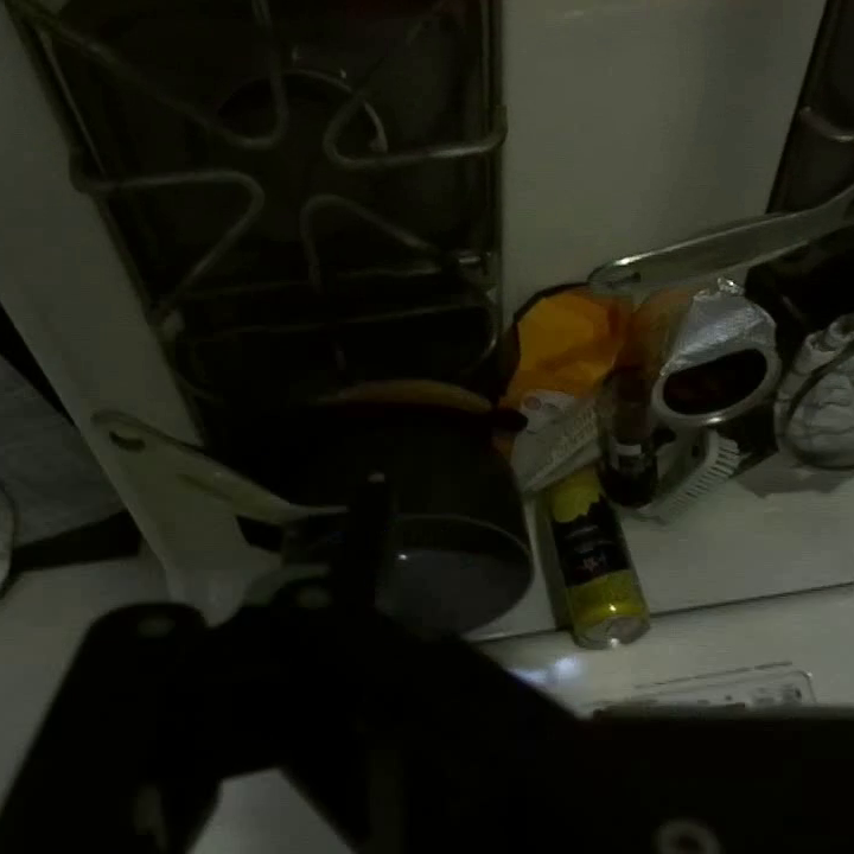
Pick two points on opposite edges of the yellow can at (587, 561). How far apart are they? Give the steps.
True size ≈ 5.4 cm
Edge pixels: (561, 570), (626, 549)
Size in pixels = sqrt((626 - 561)^2 + (570 - 549)^2) = 68 px
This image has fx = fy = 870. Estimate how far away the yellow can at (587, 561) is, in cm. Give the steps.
Distance = focal length * true size / size in pixels = 870 * 5.4 / 68 = 69.1 cm
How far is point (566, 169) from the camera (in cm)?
49.5
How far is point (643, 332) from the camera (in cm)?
56.2
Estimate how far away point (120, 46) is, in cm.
39.4
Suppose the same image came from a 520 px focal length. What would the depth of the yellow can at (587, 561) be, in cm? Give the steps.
Distance = focal length * true size / size in pixels = 520 * 5.4 / 68 = 41.3 cm
